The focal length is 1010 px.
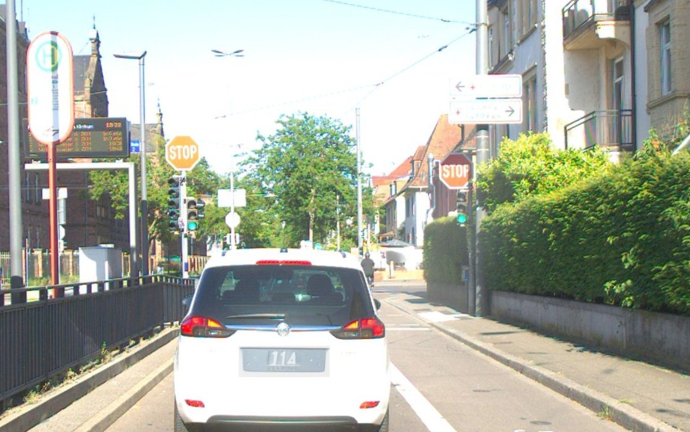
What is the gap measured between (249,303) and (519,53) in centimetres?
3032

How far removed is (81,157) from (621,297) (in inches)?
340

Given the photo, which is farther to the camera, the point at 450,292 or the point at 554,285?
the point at 450,292

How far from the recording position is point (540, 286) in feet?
65.1

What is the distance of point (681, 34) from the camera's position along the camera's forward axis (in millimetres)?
25444

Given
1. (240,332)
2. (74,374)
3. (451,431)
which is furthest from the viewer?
(74,374)

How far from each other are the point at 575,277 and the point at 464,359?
272 cm

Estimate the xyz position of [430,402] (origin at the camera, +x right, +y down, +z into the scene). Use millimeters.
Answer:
(946, 1976, 11139)

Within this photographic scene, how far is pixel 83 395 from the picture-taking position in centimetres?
1033

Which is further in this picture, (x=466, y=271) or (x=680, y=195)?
(x=466, y=271)

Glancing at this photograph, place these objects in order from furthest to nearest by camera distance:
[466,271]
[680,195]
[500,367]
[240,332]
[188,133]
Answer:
[466,271] > [188,133] > [500,367] > [680,195] > [240,332]

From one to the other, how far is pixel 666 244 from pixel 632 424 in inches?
145

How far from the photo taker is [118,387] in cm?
1116

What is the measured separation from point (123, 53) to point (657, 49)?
51.1 feet

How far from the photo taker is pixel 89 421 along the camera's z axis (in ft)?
29.1

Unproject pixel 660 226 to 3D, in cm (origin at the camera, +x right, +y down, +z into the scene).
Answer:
(409, 14, 1321)

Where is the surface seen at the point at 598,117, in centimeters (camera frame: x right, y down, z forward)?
(811, -297, 3265)

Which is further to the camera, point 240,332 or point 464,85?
point 464,85

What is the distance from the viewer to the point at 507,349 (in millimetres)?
16397

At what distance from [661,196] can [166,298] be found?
938 centimetres

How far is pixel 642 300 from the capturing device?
1375 cm

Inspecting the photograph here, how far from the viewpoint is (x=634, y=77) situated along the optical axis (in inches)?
1152

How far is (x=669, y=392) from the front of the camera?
10.8 meters
